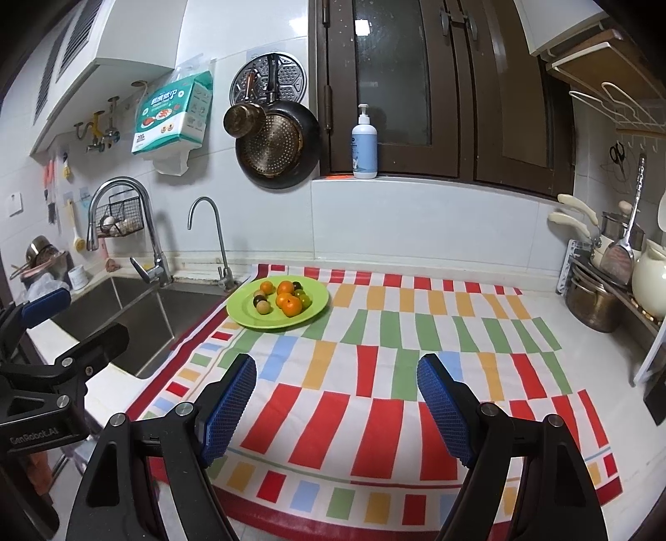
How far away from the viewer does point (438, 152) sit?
1.795ft

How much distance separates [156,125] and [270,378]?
0.691 metres

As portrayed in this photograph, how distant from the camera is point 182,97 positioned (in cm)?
42.6

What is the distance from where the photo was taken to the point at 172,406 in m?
0.285

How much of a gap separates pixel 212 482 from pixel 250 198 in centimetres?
62.9

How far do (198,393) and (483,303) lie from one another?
23.34 inches

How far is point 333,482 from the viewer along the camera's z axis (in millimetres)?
212

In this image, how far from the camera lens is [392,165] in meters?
0.587

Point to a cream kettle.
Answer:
(649, 283)

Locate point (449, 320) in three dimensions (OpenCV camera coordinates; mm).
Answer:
(224, 67, 472)

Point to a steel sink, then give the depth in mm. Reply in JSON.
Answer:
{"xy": [167, 308], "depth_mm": 574}

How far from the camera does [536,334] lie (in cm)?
39.7

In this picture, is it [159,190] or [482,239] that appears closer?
[482,239]

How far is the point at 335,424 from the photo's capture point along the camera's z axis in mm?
283

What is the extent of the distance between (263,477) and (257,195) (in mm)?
617

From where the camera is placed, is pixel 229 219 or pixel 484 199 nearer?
pixel 484 199

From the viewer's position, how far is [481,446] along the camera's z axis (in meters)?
0.057

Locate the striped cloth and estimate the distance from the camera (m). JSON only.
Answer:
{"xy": [375, 375], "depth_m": 0.357}

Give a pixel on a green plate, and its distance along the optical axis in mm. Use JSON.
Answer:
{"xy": [246, 316], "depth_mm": 479}

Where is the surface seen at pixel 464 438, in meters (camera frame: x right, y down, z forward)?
(0.040, 0.048, 0.064)

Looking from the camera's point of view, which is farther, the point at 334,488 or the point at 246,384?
the point at 334,488
